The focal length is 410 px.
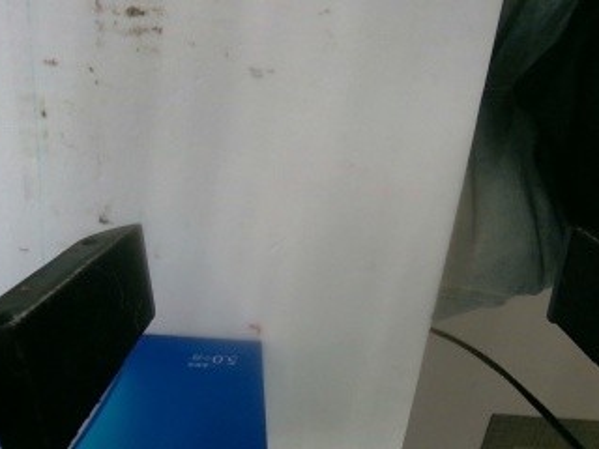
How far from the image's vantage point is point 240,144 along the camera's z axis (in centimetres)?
28.2

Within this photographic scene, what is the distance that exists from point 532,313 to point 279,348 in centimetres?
112.4

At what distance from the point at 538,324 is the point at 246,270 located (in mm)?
1202

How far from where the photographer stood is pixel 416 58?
0.916 ft

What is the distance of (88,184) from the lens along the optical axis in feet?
0.91

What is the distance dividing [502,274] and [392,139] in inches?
9.42

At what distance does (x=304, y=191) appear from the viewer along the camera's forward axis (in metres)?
0.30

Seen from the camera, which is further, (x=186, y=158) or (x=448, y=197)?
(x=448, y=197)

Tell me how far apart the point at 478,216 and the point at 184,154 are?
31.0 cm

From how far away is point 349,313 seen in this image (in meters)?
0.33

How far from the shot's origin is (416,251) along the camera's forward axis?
0.32 m

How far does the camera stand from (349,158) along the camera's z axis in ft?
0.96

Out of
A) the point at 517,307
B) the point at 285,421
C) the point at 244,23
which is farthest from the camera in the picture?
the point at 517,307

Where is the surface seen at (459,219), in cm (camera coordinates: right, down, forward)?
(17.1, -0.5, 43.1)

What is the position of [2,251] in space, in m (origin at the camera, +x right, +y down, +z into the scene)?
(-0.204, 0.019, 0.282)

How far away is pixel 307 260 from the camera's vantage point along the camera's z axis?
0.31 m

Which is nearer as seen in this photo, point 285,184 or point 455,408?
point 285,184
